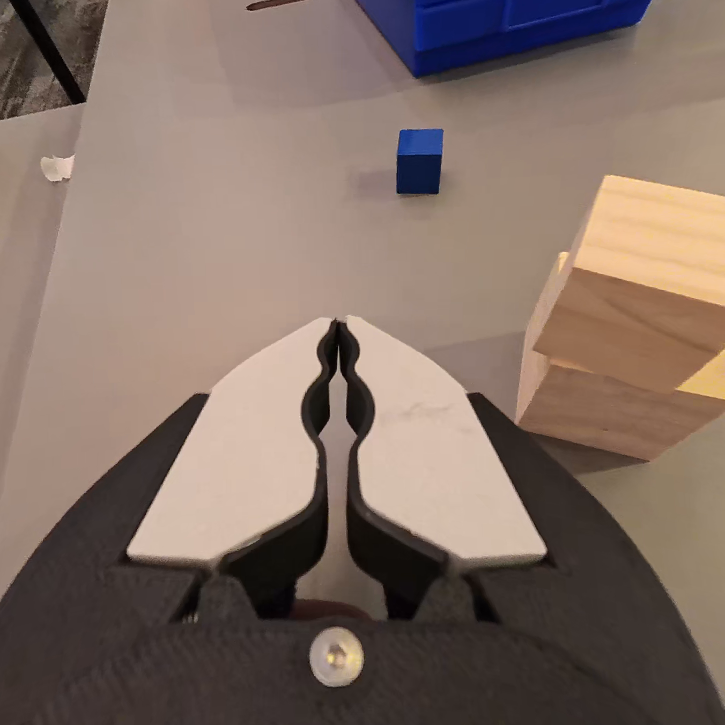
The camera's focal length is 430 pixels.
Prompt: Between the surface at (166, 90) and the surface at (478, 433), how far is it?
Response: Roughly 16.0 inches.

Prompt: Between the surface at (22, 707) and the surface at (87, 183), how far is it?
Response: Roughly 13.1 inches.

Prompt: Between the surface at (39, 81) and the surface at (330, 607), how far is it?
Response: Roughly 117.6 inches.

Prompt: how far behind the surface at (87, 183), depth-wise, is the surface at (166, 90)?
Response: Roughly 2.4 inches.

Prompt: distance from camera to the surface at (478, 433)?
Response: Roughly 3.4 inches.

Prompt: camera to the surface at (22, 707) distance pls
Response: Roughly 1.8 inches.

